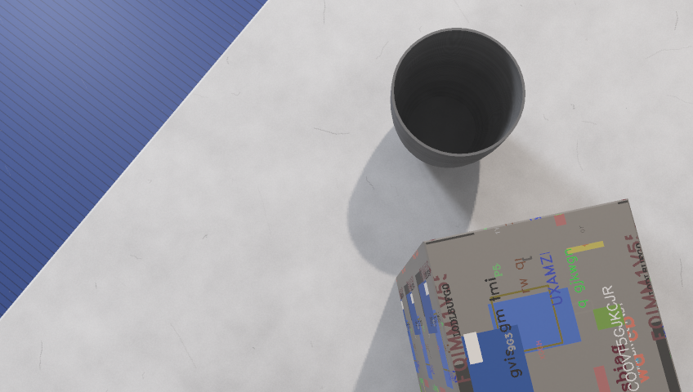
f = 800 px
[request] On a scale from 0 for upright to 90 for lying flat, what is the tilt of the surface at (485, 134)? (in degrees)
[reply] 17°.
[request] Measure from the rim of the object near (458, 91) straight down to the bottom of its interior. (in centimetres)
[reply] 8.7 centimeters.
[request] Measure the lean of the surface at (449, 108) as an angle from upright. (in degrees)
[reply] 90°.
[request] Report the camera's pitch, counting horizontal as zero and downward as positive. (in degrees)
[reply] 80°.
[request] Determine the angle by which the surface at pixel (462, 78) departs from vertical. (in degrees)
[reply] 15°.
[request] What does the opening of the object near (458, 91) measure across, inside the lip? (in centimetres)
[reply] 7.8 centimeters.
